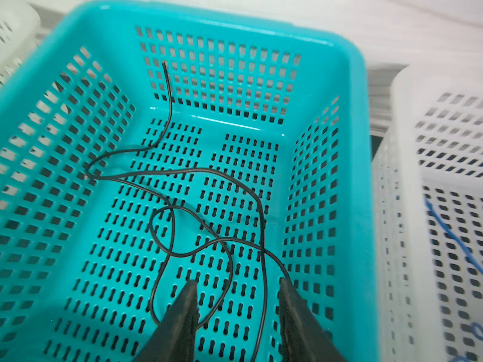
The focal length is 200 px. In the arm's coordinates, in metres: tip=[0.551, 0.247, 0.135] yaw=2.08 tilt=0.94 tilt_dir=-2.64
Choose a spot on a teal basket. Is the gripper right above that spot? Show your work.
Teal basket: pixel (49, 255)
Going straight down, the gripper lands at: (235, 288)
Error right in the picture ≈ -0.164 m
Error up in the picture ≈ 0.025 m
Picture right, in the arm's axes = (cos(yaw), sin(yaw)) = (cos(2.08), sin(2.08)) = (-0.487, 0.873)
Picture up, in the arm's axes = (-sin(yaw), cos(yaw)) = (-0.873, -0.487)
Move = error right * picture right + error up * picture up = -0.164 * (-0.487, 0.873) + 0.025 * (-0.873, -0.487) = (0.058, -0.155) m
New position = tip + move = (0.551, 0.247) + (0.058, -0.155) = (0.609, 0.092) m
Distance to move = sqrt(0.058^2 + (-0.155)^2) = 0.165 m
Lined up (within 0.02 m)? 0.165 >= 0.02, so no
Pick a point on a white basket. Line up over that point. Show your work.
White basket: pixel (448, 151)
Going straight down, the gripper lands at: (235, 288)
Error right in the picture ≈ 0.219 m
Error up in the picture ≈ 0.115 m
Picture right, in the arm's axes = (cos(yaw), sin(yaw)) = (cos(2.08), sin(2.08)) = (-0.487, 0.873)
Picture up, in the arm's axes = (-sin(yaw), cos(yaw)) = (-0.873, -0.487)
Move = error right * picture right + error up * picture up = 0.219 * (-0.487, 0.873) + 0.115 * (-0.873, -0.487) = (-0.207, 0.135) m
New position = tip + move = (0.551, 0.247) + (-0.207, 0.135) = (0.344, 0.382) m
Distance to move = sqrt((-0.207)^2 + 0.135^2) = 0.247 m
Lined up before moving (within 0.02 m)? 0.247 >= 0.02, so no
